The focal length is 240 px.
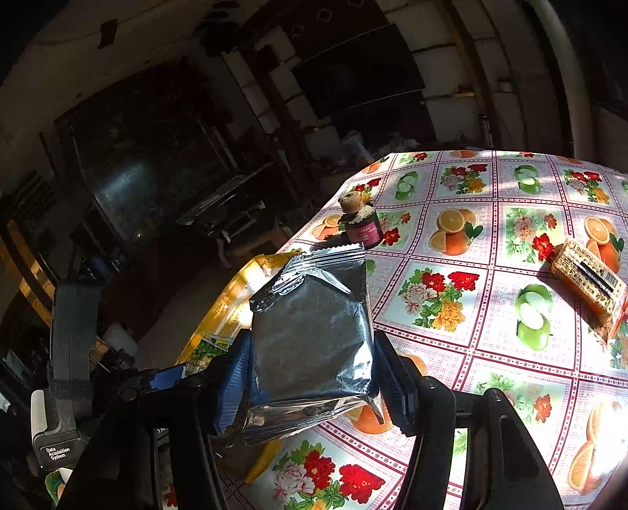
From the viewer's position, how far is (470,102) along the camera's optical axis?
1.329m

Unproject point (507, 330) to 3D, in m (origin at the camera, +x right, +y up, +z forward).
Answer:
(0.195, -0.059, 0.174)

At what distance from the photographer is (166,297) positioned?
2.572 metres

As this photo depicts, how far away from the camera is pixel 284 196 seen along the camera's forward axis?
1523 millimetres

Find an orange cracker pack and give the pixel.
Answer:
[589, 283]

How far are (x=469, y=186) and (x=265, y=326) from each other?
395 millimetres

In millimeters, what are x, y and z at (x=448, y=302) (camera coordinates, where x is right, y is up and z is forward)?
(156, -35, 240)

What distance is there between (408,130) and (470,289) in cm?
234.6

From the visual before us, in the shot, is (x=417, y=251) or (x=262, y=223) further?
(x=262, y=223)

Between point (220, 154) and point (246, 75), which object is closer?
point (246, 75)

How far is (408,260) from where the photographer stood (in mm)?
322

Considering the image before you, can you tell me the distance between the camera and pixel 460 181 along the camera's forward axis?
342 millimetres

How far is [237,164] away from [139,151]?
1.476m

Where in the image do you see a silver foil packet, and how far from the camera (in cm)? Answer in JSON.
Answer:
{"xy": [314, 334], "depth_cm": 10.7}

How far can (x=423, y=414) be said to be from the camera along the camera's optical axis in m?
0.062

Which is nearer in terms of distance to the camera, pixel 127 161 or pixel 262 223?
pixel 262 223

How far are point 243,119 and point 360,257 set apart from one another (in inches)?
136.67

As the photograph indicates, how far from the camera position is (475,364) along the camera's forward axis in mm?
172

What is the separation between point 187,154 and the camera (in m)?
2.671
